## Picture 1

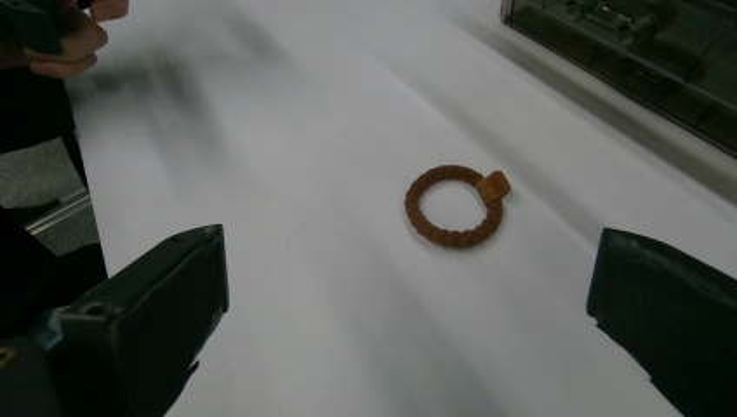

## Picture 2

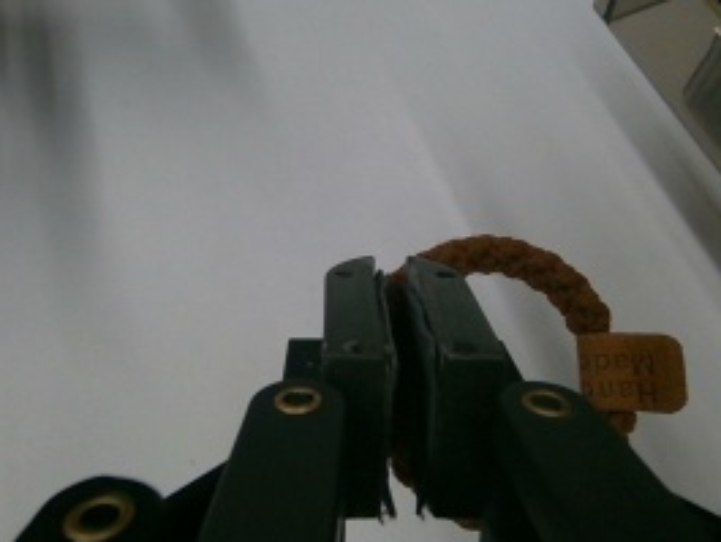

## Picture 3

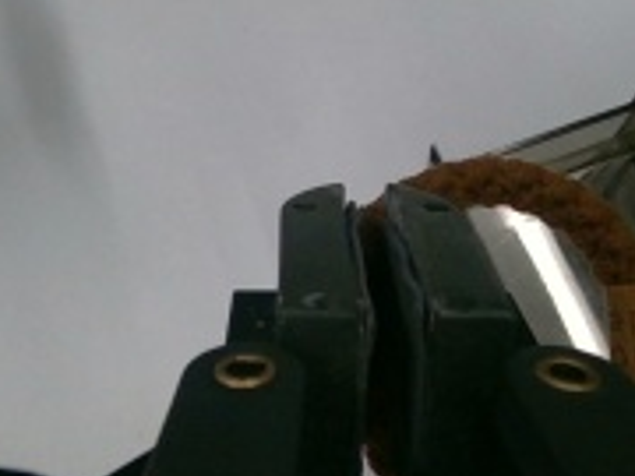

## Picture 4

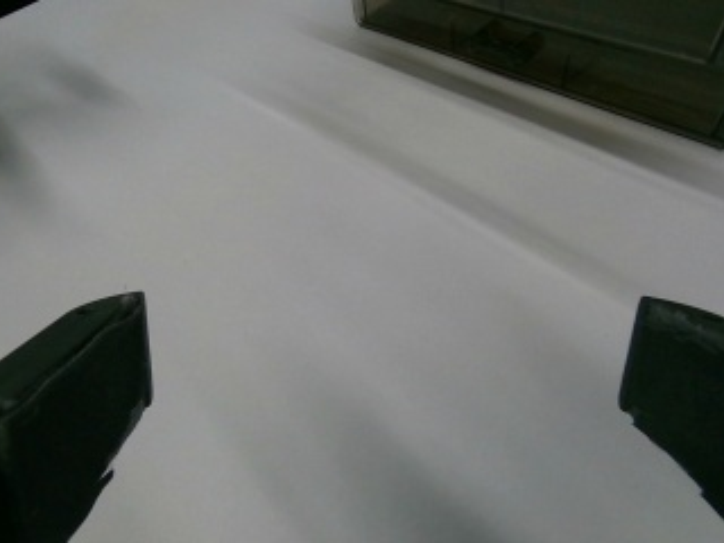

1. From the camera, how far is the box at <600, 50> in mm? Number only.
240
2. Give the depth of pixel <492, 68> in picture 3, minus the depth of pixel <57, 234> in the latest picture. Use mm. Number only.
49
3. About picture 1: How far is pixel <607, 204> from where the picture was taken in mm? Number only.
197
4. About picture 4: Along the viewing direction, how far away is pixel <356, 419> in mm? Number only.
171
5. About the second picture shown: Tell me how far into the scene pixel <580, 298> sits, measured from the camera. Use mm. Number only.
92
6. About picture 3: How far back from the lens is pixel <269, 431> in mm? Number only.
64
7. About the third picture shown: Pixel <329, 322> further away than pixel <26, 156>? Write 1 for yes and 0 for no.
0
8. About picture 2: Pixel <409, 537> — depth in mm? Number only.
176
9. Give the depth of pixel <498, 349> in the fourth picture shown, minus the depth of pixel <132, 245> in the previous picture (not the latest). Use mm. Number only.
-96
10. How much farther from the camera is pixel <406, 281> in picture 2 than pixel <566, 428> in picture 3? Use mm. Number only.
30
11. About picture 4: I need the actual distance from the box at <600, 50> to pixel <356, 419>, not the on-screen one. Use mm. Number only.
207
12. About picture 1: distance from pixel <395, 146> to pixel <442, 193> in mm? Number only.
47
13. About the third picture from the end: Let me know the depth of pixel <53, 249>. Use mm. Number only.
225
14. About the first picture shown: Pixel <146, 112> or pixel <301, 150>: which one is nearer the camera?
pixel <301, 150>
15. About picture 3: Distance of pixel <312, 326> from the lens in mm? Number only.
77
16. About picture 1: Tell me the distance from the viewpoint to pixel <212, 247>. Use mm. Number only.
75
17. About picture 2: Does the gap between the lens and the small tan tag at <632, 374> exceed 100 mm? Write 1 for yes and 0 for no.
0
